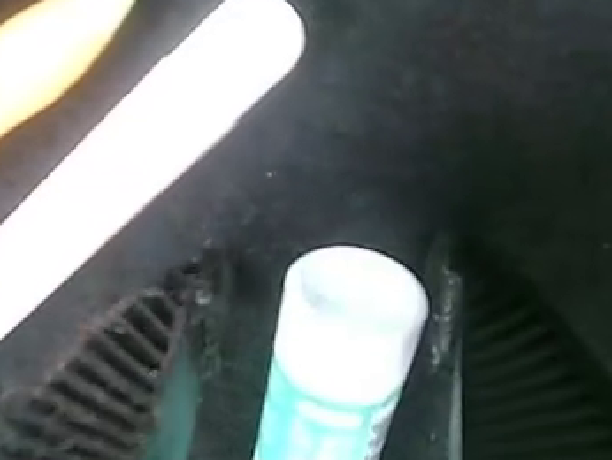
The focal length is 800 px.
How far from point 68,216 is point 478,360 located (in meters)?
0.06

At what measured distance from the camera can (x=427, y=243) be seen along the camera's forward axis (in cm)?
12.1

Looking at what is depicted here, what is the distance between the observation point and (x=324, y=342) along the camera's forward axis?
114mm

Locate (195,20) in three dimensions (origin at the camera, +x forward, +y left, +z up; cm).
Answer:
(10.3, 1.4, 2.7)

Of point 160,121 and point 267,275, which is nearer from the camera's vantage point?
point 160,121

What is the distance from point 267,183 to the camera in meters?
0.12

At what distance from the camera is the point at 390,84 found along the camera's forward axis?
10.6 cm

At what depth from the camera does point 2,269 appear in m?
0.12

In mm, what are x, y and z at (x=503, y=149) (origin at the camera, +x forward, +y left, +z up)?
(111, -27, 11)

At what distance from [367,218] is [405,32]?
2.9cm

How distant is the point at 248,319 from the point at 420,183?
0.122 ft

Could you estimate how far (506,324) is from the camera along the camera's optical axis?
4.23 inches

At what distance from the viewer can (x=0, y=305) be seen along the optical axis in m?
0.12

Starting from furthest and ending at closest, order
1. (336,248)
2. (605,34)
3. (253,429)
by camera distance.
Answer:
(253,429) > (336,248) > (605,34)

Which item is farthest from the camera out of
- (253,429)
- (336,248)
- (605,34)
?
(253,429)

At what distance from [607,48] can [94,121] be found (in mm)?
70

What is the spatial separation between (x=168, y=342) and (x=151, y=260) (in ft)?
0.07

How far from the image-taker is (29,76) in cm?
10.0

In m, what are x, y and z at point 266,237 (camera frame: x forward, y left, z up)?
(0.123, 0.006, -0.001)

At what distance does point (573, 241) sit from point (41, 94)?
0.08 metres

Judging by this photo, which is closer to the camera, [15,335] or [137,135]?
[137,135]

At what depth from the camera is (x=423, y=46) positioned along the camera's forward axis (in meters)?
0.10
